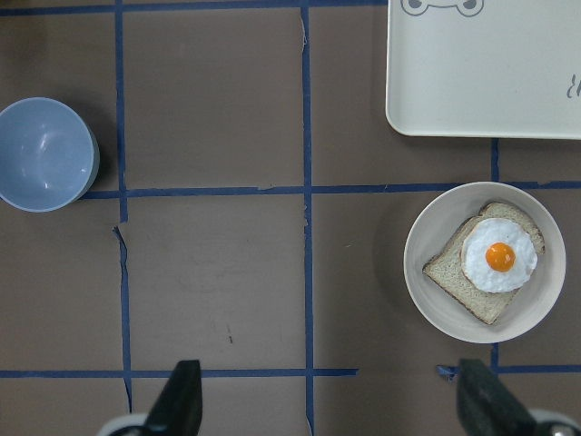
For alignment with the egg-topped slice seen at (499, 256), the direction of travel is right.
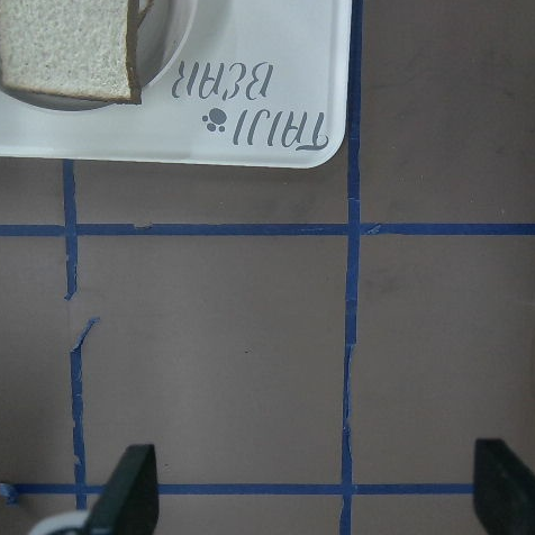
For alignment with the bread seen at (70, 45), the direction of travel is left.
